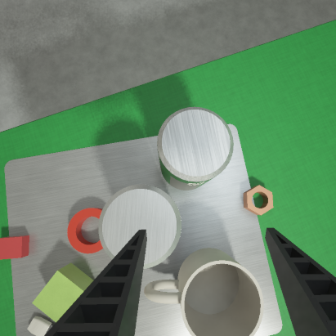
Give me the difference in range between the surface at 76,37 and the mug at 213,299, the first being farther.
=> roughly 1027 mm
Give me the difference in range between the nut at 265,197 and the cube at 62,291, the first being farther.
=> roughly 43 mm
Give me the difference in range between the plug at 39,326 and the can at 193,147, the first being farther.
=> roughly 87 mm
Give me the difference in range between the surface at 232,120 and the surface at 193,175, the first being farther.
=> roughly 135 mm
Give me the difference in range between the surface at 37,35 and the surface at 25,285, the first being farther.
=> roughly 1020 mm
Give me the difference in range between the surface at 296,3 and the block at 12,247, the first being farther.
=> roughly 1064 mm
